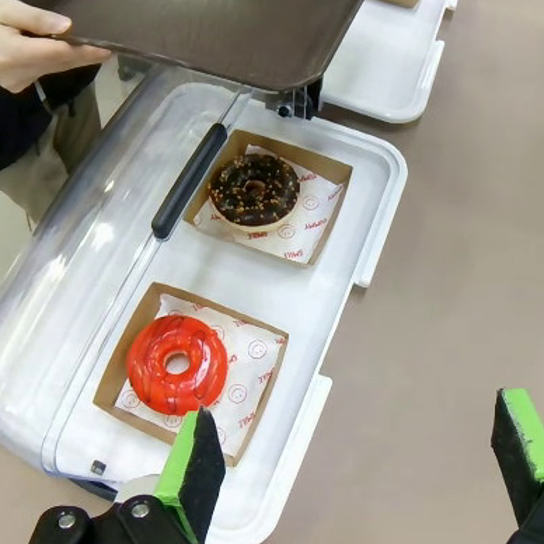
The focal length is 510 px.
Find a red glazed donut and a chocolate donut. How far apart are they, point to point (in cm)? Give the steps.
Red glazed donut: pixel (168, 393), depth ≈ 41.9 cm
Chocolate donut: pixel (253, 191), depth ≈ 51.8 cm
Difference across the image ≈ 19.7 cm
Depth difference = 51.8 - 41.9 = 9.9 cm
Total distance = √(difference across the image² + depth difference²) = √(19.7² + 9.9²) = 22.0 cm
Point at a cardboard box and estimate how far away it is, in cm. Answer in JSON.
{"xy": [147, 309], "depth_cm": 46.4}
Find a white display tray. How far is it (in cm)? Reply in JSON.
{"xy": [382, 72], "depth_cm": 67.1}
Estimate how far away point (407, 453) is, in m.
0.466
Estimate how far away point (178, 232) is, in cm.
51.5
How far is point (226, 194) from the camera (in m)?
0.516
